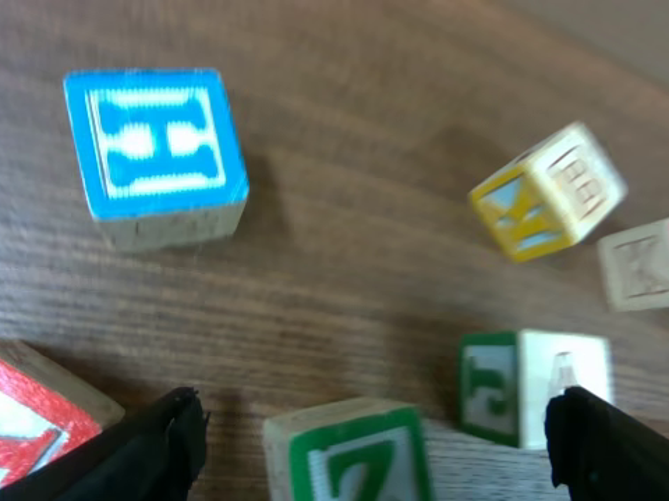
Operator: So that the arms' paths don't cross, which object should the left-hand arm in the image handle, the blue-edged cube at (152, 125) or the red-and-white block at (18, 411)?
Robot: the red-and-white block
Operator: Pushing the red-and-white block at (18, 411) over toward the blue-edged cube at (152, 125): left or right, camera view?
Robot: right
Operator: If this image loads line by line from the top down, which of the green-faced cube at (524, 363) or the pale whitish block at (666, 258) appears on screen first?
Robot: the pale whitish block
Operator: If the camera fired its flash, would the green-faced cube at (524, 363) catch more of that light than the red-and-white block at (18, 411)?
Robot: no
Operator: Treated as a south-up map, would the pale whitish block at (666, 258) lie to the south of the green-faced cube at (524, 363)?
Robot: yes
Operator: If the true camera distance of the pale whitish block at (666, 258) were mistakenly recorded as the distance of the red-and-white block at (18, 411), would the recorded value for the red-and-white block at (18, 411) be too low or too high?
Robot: too high
